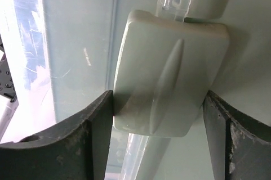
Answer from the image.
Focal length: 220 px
<question>how far to the green latch located at 168,74 from the fingertips
No need to be exact. Reply in plain English.</question>
<answer>Distance from the fingertips to the green latch located at 168,74: 30 millimetres.</answer>
